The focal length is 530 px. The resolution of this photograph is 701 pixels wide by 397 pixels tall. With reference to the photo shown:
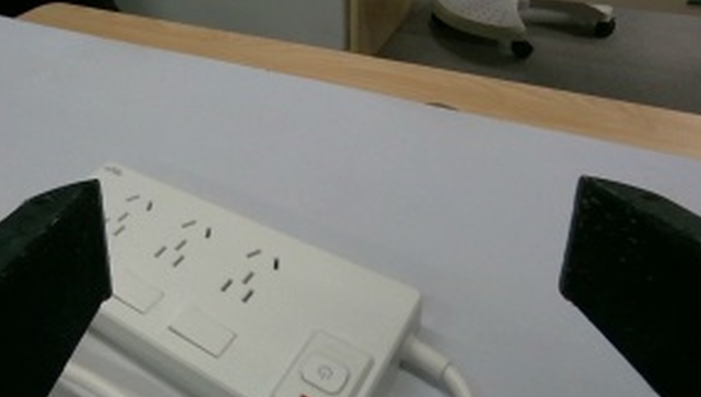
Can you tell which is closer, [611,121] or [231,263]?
[231,263]

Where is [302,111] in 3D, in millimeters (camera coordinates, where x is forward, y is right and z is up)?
(416, -38, 69)

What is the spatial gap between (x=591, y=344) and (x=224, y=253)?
0.593 ft

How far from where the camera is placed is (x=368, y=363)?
0.740 feet

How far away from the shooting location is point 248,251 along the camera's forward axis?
0.890 ft

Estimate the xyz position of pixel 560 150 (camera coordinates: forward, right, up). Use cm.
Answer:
(38.0, 14.2, 3.3)

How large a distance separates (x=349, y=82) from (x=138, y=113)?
18.9cm

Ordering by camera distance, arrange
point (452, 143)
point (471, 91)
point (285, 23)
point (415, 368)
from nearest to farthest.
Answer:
point (415, 368) < point (452, 143) < point (471, 91) < point (285, 23)

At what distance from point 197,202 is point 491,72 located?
1.512m

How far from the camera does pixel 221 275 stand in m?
0.259

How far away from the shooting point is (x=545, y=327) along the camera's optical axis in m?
0.273

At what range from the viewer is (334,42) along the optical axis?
5.123 ft

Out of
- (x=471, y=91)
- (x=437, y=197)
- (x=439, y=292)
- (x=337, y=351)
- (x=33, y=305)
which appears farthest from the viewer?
(x=471, y=91)

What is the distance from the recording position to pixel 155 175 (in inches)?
14.01

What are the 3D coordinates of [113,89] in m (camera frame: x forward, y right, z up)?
(0.444, -0.208, 0.096)

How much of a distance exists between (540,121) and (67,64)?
0.430 meters

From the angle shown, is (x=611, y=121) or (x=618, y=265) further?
(x=611, y=121)

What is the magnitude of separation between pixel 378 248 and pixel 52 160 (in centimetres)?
24.6

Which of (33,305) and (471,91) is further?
(471,91)

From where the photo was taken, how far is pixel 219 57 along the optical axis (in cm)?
52.7

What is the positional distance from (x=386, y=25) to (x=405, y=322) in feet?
5.450

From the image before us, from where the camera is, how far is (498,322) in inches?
10.79

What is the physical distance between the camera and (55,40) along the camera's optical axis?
1.713 ft
